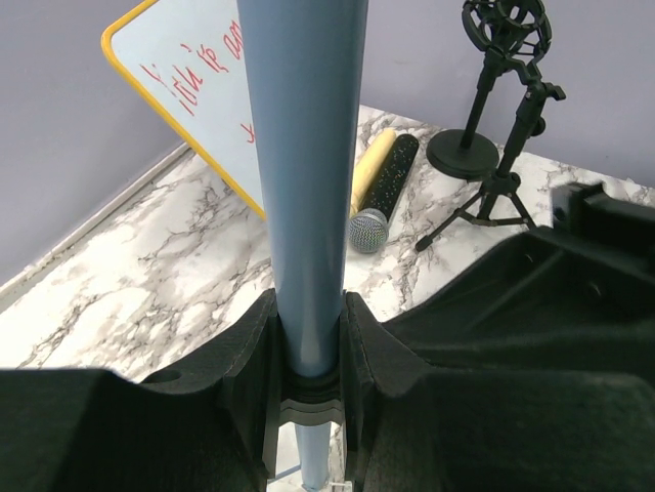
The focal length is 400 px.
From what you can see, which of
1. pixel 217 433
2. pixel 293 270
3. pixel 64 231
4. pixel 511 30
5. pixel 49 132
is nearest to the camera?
pixel 217 433

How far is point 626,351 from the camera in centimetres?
10.7

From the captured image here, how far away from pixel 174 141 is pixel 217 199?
151 mm

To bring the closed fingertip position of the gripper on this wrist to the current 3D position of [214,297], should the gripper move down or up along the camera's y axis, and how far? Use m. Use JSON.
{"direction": "down", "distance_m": 0.034}

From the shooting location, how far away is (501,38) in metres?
0.409

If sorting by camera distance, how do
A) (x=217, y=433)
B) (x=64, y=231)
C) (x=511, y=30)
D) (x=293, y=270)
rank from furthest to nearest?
(x=64, y=231) → (x=511, y=30) → (x=293, y=270) → (x=217, y=433)

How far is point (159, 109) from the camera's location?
1.199 ft

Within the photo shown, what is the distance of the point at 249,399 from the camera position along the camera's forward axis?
0.272 ft

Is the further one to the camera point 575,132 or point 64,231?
point 575,132

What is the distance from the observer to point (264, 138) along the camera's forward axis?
66 mm

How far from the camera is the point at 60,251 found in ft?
1.627

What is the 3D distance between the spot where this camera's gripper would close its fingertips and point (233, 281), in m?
0.340

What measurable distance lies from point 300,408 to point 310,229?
75 mm

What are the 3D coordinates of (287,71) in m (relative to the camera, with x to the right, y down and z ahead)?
(-0.006, -0.026, 0.057)

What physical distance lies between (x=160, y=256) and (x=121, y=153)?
0.173 m

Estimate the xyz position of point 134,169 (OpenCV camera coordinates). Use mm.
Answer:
(-286, -118, 581)

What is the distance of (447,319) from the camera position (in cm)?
14.8

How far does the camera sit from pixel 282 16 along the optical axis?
0.184 ft

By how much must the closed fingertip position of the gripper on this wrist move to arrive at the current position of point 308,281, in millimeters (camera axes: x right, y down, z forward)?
(2, -12, -58)

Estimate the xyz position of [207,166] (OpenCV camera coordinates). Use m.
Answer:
(-0.187, -0.127, 0.605)

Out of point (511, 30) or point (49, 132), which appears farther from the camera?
point (49, 132)

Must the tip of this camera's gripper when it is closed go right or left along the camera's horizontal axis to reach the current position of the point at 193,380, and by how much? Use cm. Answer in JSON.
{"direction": "left", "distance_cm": 1.7}

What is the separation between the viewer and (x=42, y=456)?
30 mm

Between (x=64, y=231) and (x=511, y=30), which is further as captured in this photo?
(x=64, y=231)

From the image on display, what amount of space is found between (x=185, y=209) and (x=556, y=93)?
0.458m

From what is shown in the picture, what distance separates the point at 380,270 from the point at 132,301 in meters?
0.288

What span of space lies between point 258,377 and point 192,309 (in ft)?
1.250
